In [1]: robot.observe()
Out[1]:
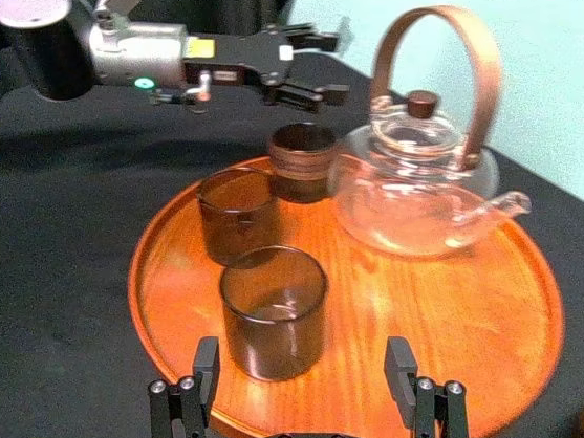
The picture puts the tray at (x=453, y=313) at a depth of 12.0 inches.
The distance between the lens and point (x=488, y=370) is 10.5 inches.
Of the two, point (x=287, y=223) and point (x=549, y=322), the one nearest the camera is point (x=549, y=322).
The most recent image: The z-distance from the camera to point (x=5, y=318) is 12.0 inches.
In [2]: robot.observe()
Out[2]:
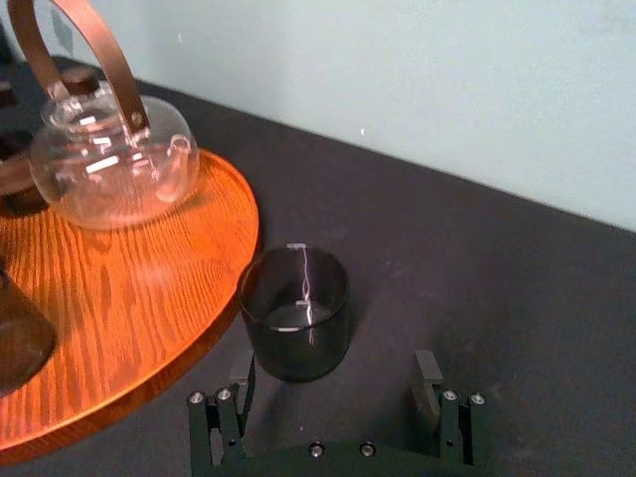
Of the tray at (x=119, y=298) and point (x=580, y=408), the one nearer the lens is point (x=580, y=408).
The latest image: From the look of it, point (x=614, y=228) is 12.7 inches from the camera.
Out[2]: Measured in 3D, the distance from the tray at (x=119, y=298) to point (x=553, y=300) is 12.5 inches.
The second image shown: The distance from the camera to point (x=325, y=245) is 12.9 inches.
